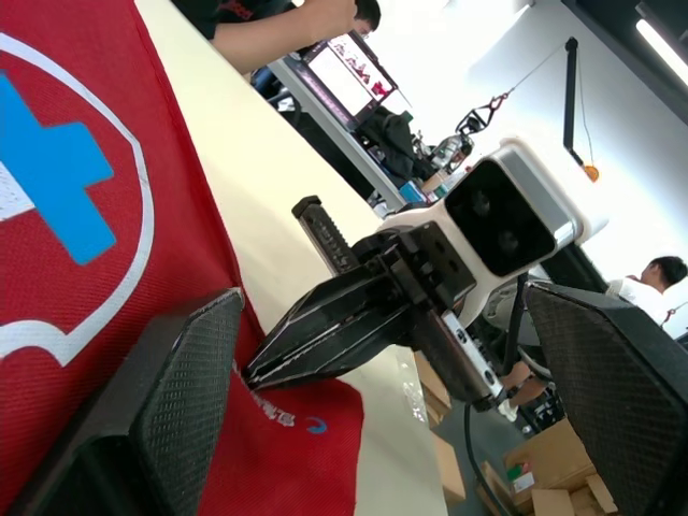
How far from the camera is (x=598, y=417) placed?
0.241ft

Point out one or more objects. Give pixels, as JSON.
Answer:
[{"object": "person", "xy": [284, 25]}]

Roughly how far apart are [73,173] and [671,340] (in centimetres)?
11.2

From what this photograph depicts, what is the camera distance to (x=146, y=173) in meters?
0.112

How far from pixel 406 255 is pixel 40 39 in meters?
0.137

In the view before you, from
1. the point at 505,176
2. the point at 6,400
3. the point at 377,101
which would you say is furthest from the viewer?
the point at 377,101

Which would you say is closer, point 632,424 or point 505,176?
point 632,424

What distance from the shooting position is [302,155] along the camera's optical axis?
21.74 inches

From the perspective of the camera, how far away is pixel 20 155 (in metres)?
0.075

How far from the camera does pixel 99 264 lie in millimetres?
84

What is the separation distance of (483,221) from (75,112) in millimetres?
134

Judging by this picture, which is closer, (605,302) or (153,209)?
(605,302)

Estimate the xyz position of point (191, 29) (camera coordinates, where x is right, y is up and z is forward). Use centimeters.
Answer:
(-20.8, 31.0, 55.7)

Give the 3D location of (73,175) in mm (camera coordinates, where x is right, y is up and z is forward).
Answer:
(-56, 18, 85)

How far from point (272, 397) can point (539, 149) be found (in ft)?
0.403

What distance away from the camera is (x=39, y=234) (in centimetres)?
7.3

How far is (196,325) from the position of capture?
73 millimetres

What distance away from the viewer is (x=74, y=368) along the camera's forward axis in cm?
7.3
